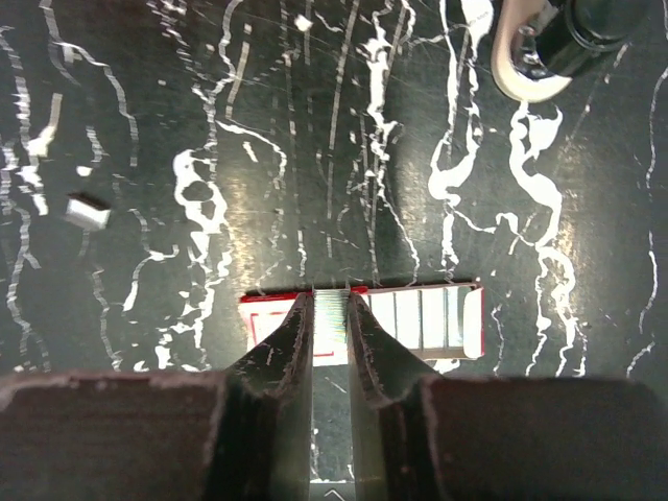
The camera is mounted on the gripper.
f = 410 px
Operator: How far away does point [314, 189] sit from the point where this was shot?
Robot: about 208 mm
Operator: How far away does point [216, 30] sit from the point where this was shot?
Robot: about 193 mm
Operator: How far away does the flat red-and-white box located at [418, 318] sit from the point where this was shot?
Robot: about 218 mm
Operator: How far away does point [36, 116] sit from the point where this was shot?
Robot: about 209 mm
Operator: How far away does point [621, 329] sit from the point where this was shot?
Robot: about 214 mm
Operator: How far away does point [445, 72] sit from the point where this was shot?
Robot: about 191 mm
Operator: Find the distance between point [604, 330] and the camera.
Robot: about 215 mm
